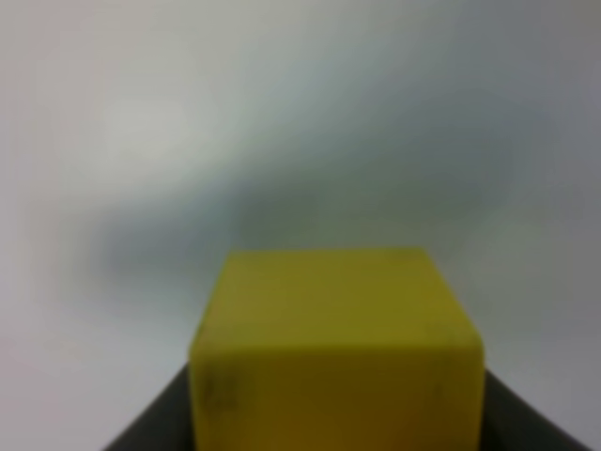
- What's the camera depth reading for the point at x=48, y=405?
- Roughly 14 cm
- Depth comparison between the point at x=147, y=30 and the loose yellow cube at pixel x=336, y=349: which is farther?
- The point at x=147, y=30
- Report the depth value at the point at x=319, y=102.
- Roughly 12 cm
- Is the point at x=130, y=257 nearer the camera than the point at x=519, y=401 is?
- No
- Could you tell me how far apart the loose yellow cube at pixel x=336, y=349 and the point at x=319, y=102 really are?
- Roughly 6 cm
- So how far away from us is the point at x=33, y=327 in this picture?
- Roughly 14 cm
- How far is the point at x=147, y=30 to the point at x=519, y=401?
- Roughly 10 cm
